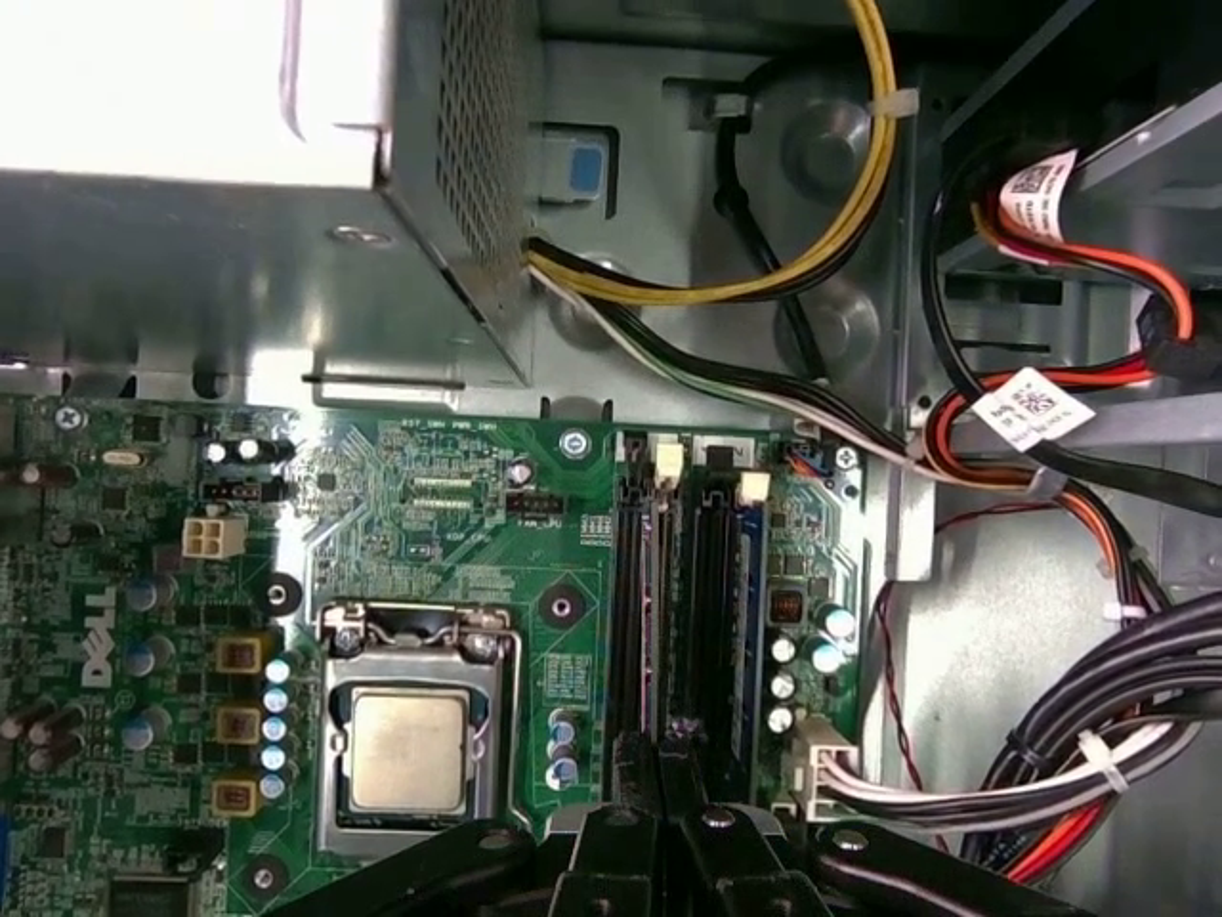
1. narrower than 20 millimetres, the square silver processor socket at 405,755?
a) Yes
b) No
b
2. Next: the silver perforated power-supply box at 260,195 or the green motherboard at 249,593, which is closer to the camera?
a) the green motherboard
b) the silver perforated power-supply box
b
3. Estimate how far from the lens the square silver processor socket at 405,755 is.
a) 373 millimetres
b) 194 millimetres
b
